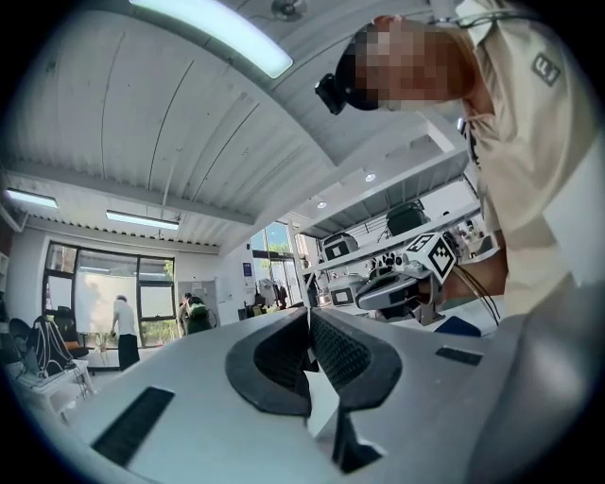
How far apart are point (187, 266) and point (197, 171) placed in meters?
2.71

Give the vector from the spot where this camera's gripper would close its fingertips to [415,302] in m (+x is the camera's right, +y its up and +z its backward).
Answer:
(0.188, -0.057, -0.095)

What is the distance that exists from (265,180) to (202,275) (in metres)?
3.03

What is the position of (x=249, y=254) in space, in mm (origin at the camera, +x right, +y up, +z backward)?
(-1916, -471, -4686)

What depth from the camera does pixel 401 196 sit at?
1241mm

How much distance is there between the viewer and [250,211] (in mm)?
2688

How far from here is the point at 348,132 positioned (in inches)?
59.33

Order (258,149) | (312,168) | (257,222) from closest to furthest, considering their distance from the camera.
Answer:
(258,149) < (312,168) < (257,222)

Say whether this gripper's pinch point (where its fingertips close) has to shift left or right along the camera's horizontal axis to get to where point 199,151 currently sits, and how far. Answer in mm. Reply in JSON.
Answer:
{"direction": "left", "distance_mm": 1221}

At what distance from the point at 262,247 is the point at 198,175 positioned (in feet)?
13.62

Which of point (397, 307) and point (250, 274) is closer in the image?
point (397, 307)

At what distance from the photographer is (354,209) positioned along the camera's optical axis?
4.287ft

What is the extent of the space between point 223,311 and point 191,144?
11.986 feet

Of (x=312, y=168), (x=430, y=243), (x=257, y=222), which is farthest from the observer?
(x=257, y=222)

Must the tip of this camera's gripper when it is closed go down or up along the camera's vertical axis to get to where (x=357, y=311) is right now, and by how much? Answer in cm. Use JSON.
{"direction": "down", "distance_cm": 47.9}

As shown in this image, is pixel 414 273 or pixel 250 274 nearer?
pixel 414 273

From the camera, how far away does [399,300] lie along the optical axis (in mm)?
197

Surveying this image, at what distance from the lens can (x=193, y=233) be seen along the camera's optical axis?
2.88 metres

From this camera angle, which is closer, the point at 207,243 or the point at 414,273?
the point at 414,273

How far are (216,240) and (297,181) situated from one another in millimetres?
2784

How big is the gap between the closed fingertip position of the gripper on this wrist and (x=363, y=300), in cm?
14.7

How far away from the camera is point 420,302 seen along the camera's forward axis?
19.8 centimetres

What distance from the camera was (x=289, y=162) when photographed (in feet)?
5.96

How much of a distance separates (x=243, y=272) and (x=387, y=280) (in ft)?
15.16

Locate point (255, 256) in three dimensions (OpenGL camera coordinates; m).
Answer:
(-1.818, -0.577, -5.081)

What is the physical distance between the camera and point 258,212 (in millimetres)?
2781

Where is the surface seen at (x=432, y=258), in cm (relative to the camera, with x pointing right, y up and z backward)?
(21.1, -2.9, -19.0)
